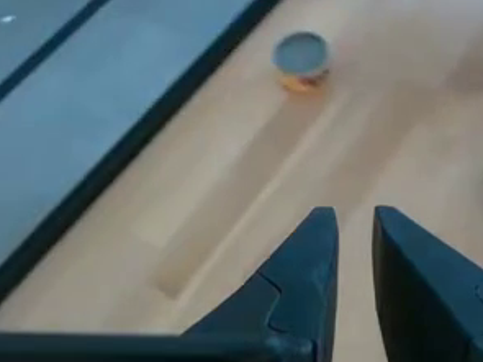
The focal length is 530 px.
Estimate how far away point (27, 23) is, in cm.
205.8
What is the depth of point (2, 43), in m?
2.010
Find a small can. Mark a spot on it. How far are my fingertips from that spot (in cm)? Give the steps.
Where the fingertips would meet: at (350, 232), depth ≈ 11.0 cm
Small can: at (302, 51), depth ≈ 60.6 cm
Forward = object depth − fingertip depth = 60.6 − 11.0 = 49.6 cm
Right of the fingertips ≈ -0.9 cm
Down from the fingertips ≈ -12.0 cm
Distance = √(forward² + right² + down²) = √(49.6² + (-0.9)² + (-12.0)²) = 51.0 cm
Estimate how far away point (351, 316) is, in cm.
47.4
